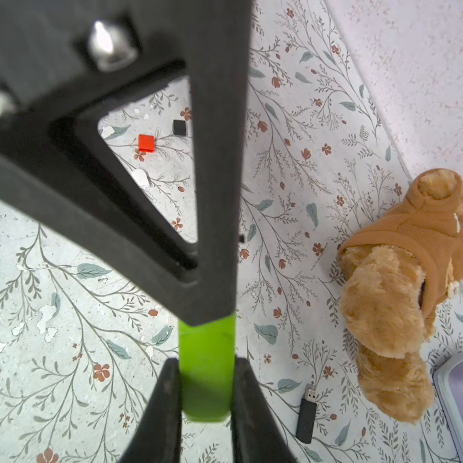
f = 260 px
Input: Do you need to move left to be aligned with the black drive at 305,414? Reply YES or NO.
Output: NO
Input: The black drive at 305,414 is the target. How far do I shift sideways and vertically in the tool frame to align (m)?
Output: 0.111 to the right, 0.221 down
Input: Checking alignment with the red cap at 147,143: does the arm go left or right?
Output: left
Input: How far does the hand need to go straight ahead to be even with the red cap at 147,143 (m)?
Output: 0.238
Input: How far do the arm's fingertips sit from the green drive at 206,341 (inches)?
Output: 0.8
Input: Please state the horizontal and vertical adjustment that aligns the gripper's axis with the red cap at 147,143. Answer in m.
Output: 0.070 to the left, 0.036 up
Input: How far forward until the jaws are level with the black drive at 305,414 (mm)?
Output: 113
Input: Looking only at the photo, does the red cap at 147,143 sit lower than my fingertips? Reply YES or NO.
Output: NO
